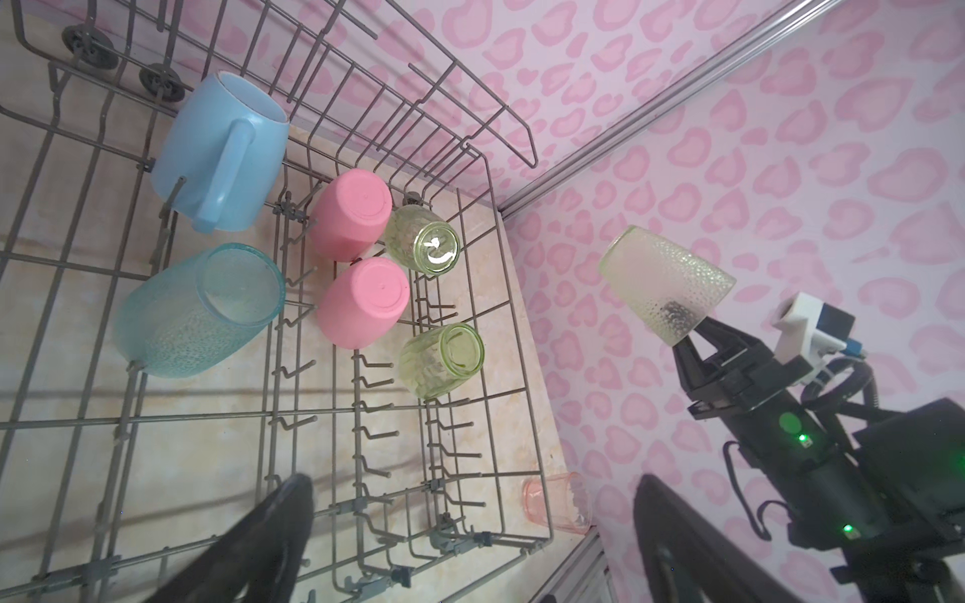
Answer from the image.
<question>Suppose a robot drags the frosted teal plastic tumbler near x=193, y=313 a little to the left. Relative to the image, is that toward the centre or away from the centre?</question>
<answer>away from the centre</answer>
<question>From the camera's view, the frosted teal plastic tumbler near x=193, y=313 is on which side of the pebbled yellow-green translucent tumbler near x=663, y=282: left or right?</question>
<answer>left</answer>
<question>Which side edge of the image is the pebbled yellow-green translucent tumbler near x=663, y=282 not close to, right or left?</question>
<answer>left</answer>
